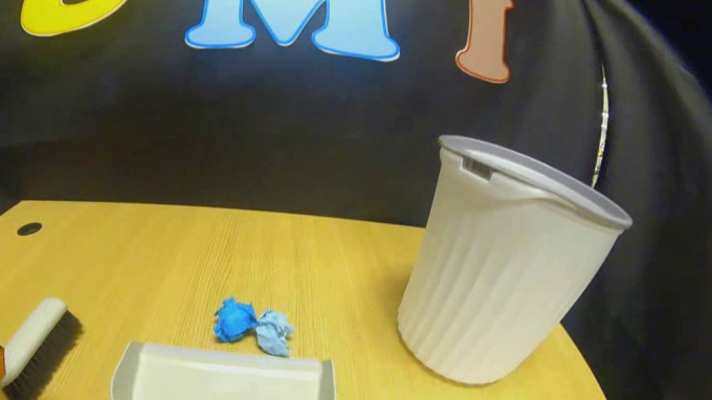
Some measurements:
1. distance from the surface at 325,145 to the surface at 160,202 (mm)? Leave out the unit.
358
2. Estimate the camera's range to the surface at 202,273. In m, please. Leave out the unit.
0.417
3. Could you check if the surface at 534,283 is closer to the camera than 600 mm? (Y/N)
Y
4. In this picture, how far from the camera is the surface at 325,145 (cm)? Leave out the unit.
63.0
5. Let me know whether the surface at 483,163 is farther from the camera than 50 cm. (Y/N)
N
